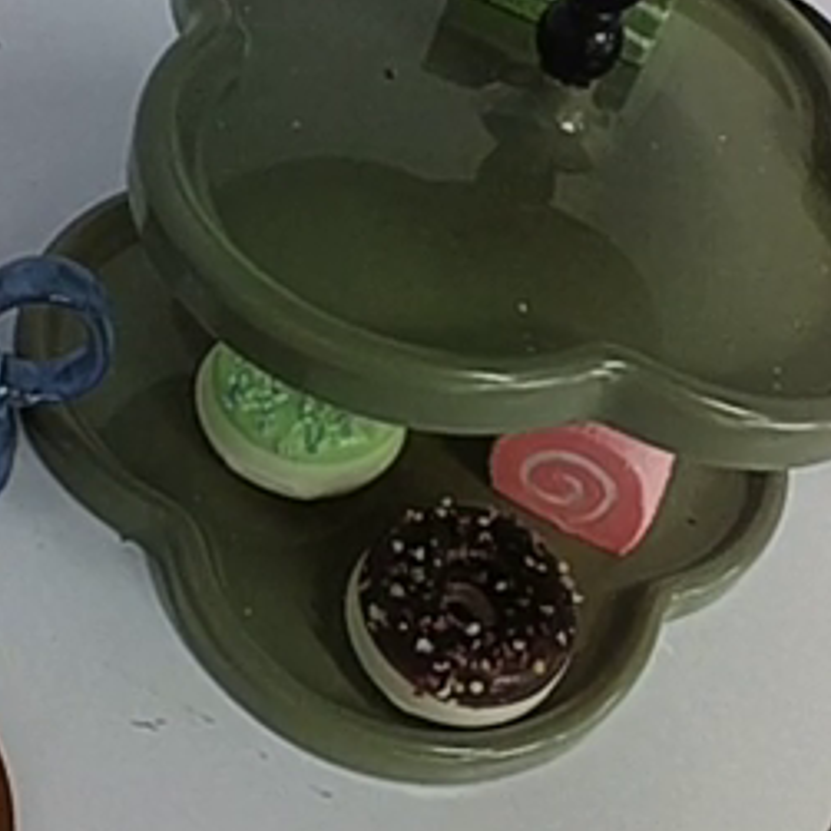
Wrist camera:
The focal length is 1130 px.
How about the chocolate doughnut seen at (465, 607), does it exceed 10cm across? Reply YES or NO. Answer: NO
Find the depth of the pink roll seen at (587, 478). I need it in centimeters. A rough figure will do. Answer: 35cm
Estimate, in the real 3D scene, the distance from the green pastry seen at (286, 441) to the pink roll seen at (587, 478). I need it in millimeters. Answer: 98mm
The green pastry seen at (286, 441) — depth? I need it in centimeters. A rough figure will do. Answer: 34cm
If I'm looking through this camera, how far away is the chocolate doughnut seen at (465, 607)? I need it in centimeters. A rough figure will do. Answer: 31cm
